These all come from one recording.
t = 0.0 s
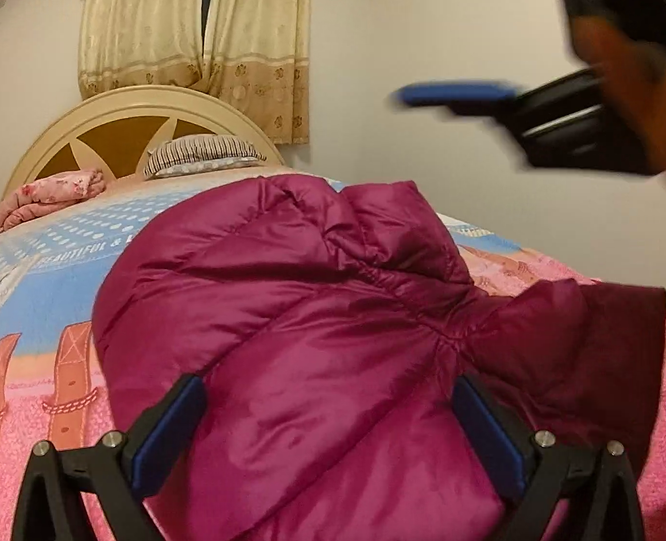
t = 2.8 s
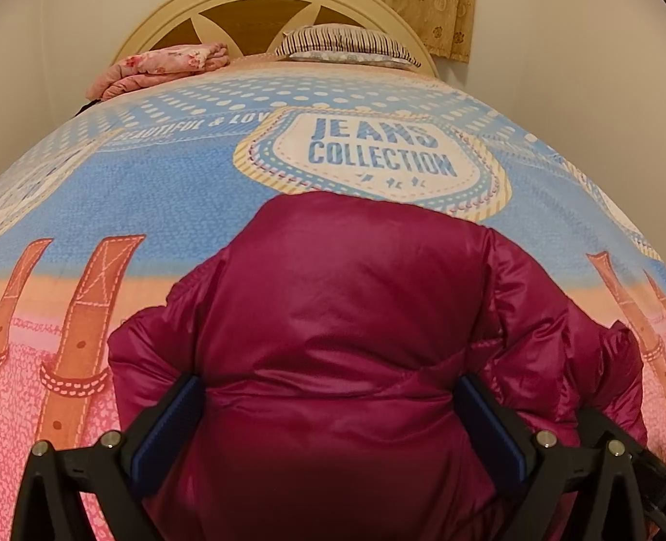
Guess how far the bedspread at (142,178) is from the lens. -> 27.2 centimetres
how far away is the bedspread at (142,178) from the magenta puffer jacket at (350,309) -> 30.0 centimetres
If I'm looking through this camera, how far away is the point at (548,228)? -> 26.7 centimetres
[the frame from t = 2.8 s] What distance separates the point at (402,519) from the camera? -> 7.6 centimetres
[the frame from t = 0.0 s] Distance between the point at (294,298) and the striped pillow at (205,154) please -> 141.6 centimetres
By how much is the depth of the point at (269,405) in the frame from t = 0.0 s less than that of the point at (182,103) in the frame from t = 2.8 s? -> 41.1 centimetres
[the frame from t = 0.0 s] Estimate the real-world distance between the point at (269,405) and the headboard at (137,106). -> 173.3 centimetres
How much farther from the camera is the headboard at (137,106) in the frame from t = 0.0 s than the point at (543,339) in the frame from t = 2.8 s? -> 103.3 centimetres
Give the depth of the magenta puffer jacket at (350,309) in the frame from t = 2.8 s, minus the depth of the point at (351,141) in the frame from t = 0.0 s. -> -186.4 centimetres
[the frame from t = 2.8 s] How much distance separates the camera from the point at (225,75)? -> 74.8 centimetres
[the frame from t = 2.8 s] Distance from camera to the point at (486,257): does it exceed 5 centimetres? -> yes
